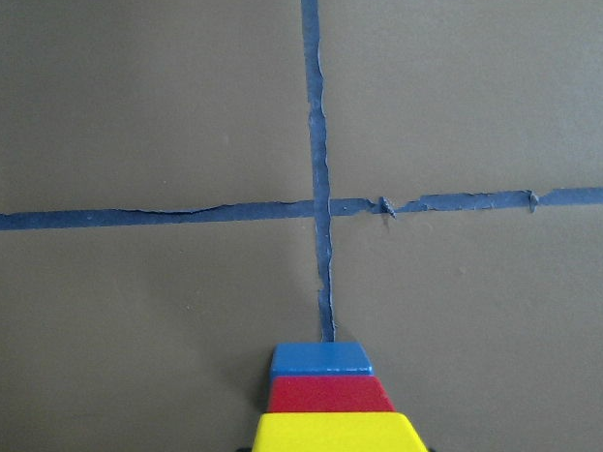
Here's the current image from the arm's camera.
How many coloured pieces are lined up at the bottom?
Three pieces.
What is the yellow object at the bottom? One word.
Block
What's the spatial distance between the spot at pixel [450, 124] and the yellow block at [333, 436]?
Estimated: 19.6 cm.
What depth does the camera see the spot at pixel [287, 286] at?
Close to 26.3 cm.
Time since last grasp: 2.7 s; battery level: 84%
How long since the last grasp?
It has been 2.7 s since the last grasp.
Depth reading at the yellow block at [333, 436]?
Depth: 13.9 cm.
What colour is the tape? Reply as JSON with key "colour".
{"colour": "blue"}
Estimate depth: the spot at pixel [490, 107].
The depth is 26.8 cm.
